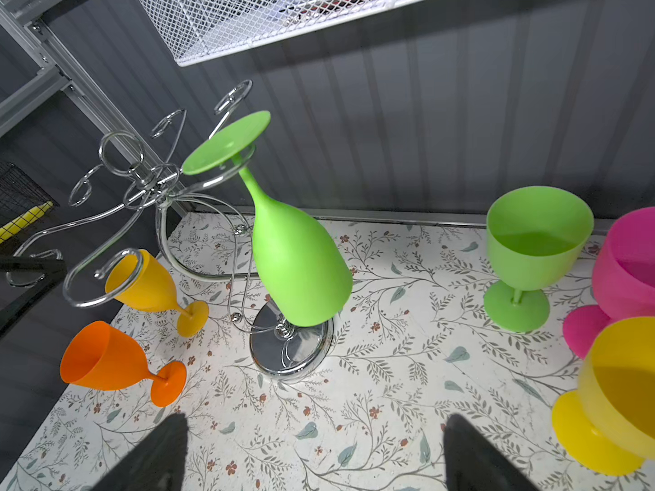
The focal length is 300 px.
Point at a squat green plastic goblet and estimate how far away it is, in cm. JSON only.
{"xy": [540, 219], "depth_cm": 32.5}
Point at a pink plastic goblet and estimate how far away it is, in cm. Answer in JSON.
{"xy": [654, 258], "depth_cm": 27.8}
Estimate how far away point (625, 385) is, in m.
0.255
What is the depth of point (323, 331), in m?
0.474
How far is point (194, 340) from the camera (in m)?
0.586
